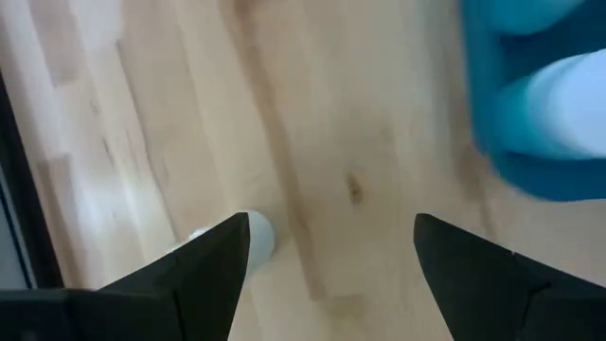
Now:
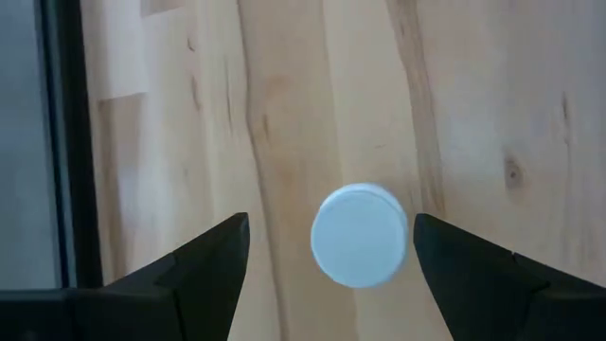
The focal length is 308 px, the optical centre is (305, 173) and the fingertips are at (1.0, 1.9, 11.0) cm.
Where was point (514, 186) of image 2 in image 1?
[357, 201]
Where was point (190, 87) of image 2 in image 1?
[103, 144]
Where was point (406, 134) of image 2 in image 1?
[269, 167]
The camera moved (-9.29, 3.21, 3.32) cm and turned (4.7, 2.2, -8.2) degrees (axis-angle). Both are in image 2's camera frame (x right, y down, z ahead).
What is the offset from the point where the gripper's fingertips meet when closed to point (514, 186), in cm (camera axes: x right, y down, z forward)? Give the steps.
In image 1: (357, 201)
Lens distortion: small
Without the rotation = (357, 201) rotated by (-4.7, -2.2, 8.2) degrees = (339, 233)
Disparity in x = 339 - 514 = -175 px
Pixels from centre = 339 - 305 = 34 px
Depth = (focal length * move right - pixels from centre * move ahead) / disparity = (308 * (-9.29) - 34 * 3.32) / (-175) = (-2861.32 - 112.88) / (-175) = -2974.2 / (-175) = 17.0 cm
Right of the camera ≈ 11.7 cm
Down from the camera ≈ 0.7 cm
Offset = (right, down, depth) - fingertips = (11.7, 0.7, 17.0) - (1.0, 1.9, 11.0) = (10.7, -1.2, 6.0) cm
If I closed now, would that point be between the fingertips? no
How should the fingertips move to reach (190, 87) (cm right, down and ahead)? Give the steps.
In image 1: (103, 144)
Lens distortion: small
Without the rotation = (103, 144) rotated by (-4.7, -2.2, 8.2) degrees = (92, 139)
Disparity in x = 92 - 190 = -98 px
Pixels from centre = 92 - 305 = -213 px
Depth = (focal length * move right - pixels from centre * move ahead) / disparity = (308 * (-9.29) - (-213) * 3.32) / (-98) = (-2861.32 - (-707.16)) / (-98) = -2154.16 / (-98) = 22.0 cm
Right of the camera = (x - centre x) * depth / focal length = (190 - 305) * 22.0 / 308 = -8.2 cm
Down from the camera = (y - centre y) * depth / focal length = (87 - 173) * 22.0 / 308 = -6.1 cm
Offset = (right, down, depth) - fingertips = (-8.2, -6.1, 22.0) - (1.0, 1.9, 11.0) = (-9.2, -8.0, 11.0) cm
If I closed now, would that point be between the fingertips? no
